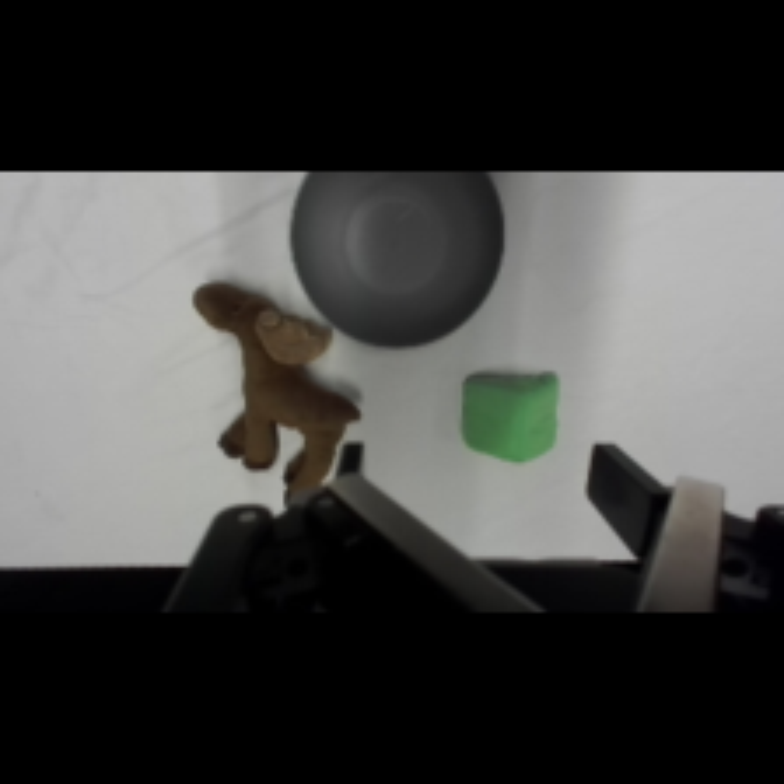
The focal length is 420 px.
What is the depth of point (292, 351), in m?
0.373
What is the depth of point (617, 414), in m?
0.463
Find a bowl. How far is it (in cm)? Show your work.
Pixel: (397, 253)
Endpoints: (295, 259), (498, 259)
Apparent size = 498 - 295 = 203 px
True size ≈ 17.7 cm
Depth = focal length · true size / apparent size = 420 · 17.7 / 203 = 36.6 cm
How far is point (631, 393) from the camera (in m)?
0.456
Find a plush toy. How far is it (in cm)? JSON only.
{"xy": [271, 390], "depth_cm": 39.2}
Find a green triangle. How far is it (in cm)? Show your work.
Pixel: (509, 414)
Endpoints: (463, 416), (558, 416)
Apparent size = 558 - 463 = 95 px
True size ≈ 9.8 cm
Depth = focal length · true size / apparent size = 420 · 9.8 / 95 = 43.3 cm
